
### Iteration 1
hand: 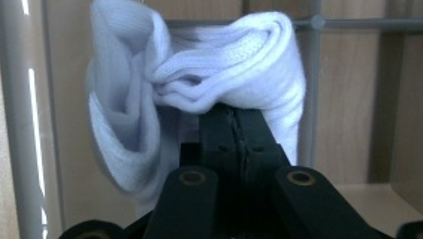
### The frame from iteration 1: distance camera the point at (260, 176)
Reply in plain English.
The range from the camera to the point at (260, 176) is 3 in.

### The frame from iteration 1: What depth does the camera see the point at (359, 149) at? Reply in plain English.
Along the camera's viewing axis, the point at (359, 149) is 6 in out.


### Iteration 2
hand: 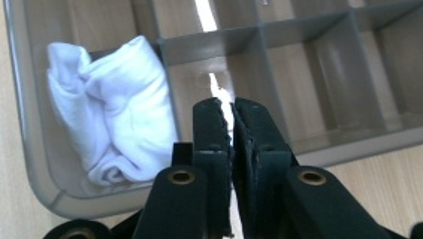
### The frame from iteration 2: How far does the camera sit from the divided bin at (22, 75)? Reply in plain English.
The distance from the camera to the divided bin at (22, 75) is 6 in.

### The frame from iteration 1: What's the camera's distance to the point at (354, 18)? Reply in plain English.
Relative to the camera, the point at (354, 18) sits at a depth of 5 in.


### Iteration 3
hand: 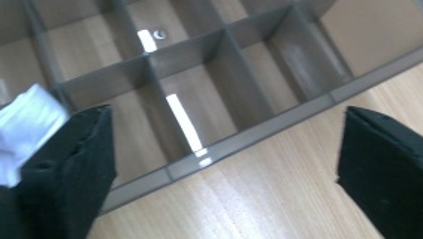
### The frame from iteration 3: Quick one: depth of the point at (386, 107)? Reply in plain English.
The point at (386, 107) appears at a camera distance of 11 in.

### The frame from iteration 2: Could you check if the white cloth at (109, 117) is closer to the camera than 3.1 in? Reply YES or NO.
NO.

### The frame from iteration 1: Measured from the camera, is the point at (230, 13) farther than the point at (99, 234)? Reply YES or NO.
YES.

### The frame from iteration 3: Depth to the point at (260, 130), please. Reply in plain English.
The depth of the point at (260, 130) is 7 in.

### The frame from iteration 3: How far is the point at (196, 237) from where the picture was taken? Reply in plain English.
The z-distance from the camera to the point at (196, 237) is 9 in.

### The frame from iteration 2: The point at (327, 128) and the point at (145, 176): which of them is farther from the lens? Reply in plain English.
Depth comparison of the point at (327, 128) and the point at (145, 176): the farther is the point at (327, 128).

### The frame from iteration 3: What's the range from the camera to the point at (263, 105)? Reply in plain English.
The range from the camera to the point at (263, 105) is 9 in.

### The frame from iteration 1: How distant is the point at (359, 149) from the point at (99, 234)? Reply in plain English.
The straight-line distance between the point at (99, 234) and the point at (359, 149) is 5 in.

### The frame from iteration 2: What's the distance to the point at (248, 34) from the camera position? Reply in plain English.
The z-distance from the camera to the point at (248, 34) is 8 in.

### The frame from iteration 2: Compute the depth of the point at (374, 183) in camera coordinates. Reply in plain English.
Relative to the camera, the point at (374, 183) sits at a depth of 10 in.

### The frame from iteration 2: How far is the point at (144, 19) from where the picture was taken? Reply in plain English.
In camera coordinates, the point at (144, 19) has a depth of 9 in.

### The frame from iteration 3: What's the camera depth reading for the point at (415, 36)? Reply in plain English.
Relative to the camera, the point at (415, 36) sits at a depth of 9 in.

